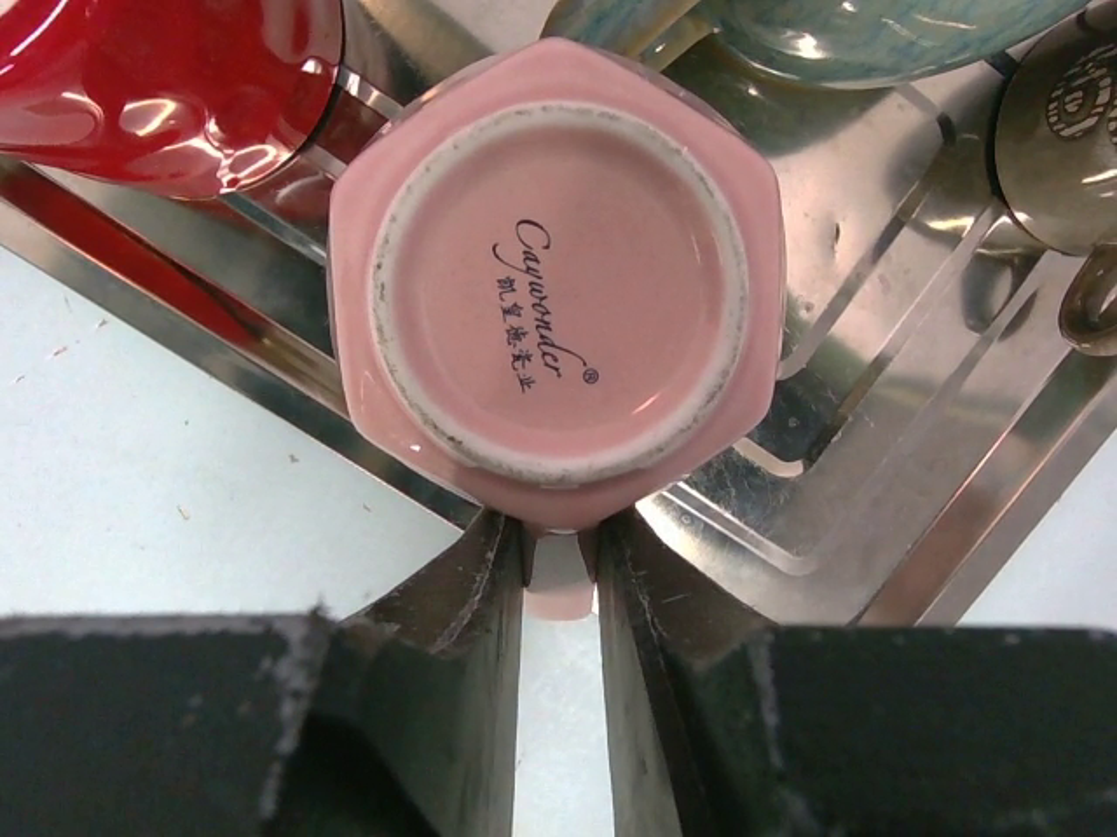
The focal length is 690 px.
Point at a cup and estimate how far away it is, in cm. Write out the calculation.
Position in the image: (555, 239)
Edge pixels: (555, 39), (555, 530)
Apparent size = 530 − 39 = 491 px
Actual size ≈ 6.7 cm
Depth = focal length × actual size / apparent size = 690 × 6.7 / 491 = 9.4 cm
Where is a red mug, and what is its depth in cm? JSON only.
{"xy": [168, 96], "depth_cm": 13.2}
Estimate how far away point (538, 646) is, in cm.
21.9
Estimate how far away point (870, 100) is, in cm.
19.2
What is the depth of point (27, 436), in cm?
20.1
